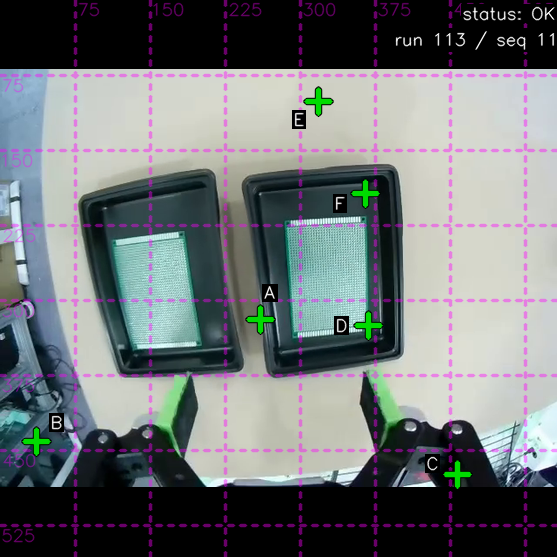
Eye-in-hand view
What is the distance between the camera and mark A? 29.4 centimetres.
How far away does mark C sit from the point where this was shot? 7.5 centimetres.
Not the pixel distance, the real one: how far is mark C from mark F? 26.0 centimetres.
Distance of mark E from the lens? 26.6 centimetres.
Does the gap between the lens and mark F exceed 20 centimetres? Yes.
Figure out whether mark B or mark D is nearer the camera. Mark D.
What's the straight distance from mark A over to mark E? 21.7 centimetres.
